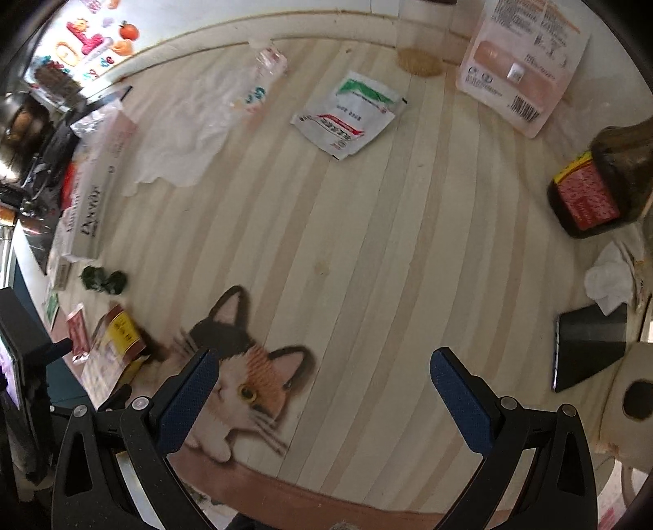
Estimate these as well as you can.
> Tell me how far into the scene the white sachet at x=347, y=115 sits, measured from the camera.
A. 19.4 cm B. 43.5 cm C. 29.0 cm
A
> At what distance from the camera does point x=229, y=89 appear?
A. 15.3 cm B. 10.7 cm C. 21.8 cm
C
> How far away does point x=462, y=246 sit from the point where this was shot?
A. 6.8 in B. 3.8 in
A
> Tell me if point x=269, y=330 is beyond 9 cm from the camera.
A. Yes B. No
A
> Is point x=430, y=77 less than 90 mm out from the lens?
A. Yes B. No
B
